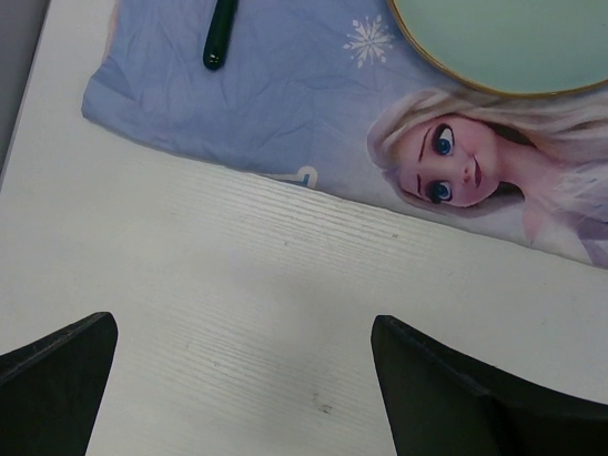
Seen from the wrist camera, the plate @ (508, 44) is offset from the fingertips by 6.5 inches right.
Relative to the jaws, the side-to-side position of the dark-handled utensil @ (220, 33) is 0.9 inches left.
In the pointing direction, the distance still to close between the jaws and the plate @ (508, 44) is 8.2 inches.
